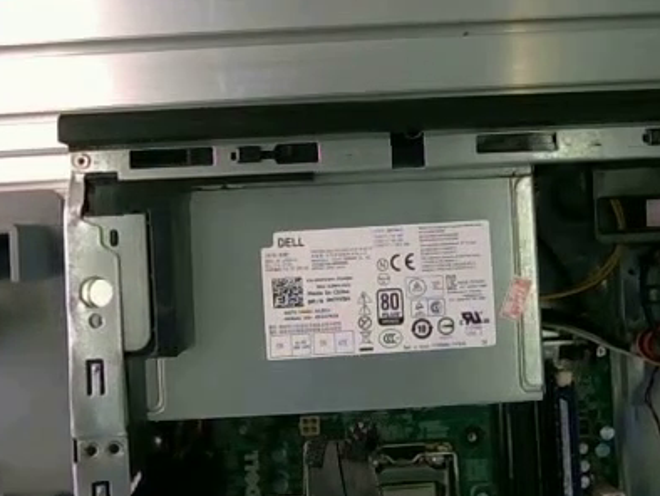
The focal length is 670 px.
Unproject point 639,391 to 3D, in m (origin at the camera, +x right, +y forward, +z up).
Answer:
(0.172, 0.382, -0.079)

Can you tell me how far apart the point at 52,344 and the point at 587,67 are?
34.3 cm

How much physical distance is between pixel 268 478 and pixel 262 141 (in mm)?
220

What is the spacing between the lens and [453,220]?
0.225 m

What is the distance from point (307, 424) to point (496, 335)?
15.6 cm

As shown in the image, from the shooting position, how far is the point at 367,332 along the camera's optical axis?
0.225m

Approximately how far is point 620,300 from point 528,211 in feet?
0.595

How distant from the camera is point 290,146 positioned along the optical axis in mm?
211

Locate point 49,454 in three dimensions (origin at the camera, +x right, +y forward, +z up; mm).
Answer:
(-156, 367, -115)

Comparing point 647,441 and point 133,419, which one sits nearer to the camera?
point 133,419

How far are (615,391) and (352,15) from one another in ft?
0.847

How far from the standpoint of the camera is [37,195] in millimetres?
363

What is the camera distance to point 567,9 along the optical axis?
1.262ft

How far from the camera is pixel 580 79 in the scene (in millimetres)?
386

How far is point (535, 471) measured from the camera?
1.208ft

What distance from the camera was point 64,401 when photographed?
1.203 feet

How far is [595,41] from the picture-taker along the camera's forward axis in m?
0.386

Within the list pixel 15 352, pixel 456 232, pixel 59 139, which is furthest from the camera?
pixel 15 352

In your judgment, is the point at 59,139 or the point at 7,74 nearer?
the point at 59,139

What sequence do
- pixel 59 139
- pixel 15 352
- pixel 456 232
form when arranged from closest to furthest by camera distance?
1. pixel 59 139
2. pixel 456 232
3. pixel 15 352

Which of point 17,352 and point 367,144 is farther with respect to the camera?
point 17,352

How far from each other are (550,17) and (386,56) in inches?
3.89

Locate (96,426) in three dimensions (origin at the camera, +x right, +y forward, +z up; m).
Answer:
(-0.073, 0.206, -0.055)
